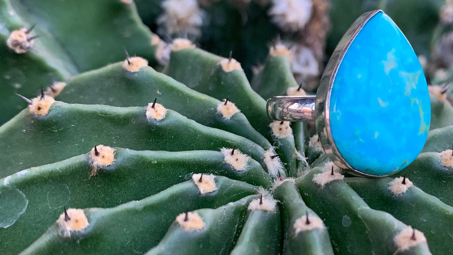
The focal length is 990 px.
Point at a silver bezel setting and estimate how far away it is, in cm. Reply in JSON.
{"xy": [326, 100], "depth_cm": 14.6}
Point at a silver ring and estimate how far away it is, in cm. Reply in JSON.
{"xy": [364, 106], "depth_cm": 14.6}
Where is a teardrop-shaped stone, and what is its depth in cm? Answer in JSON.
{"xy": [378, 100], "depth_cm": 14.7}
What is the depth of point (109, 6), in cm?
19.9
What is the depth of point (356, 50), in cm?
14.8
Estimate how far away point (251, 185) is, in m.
0.157
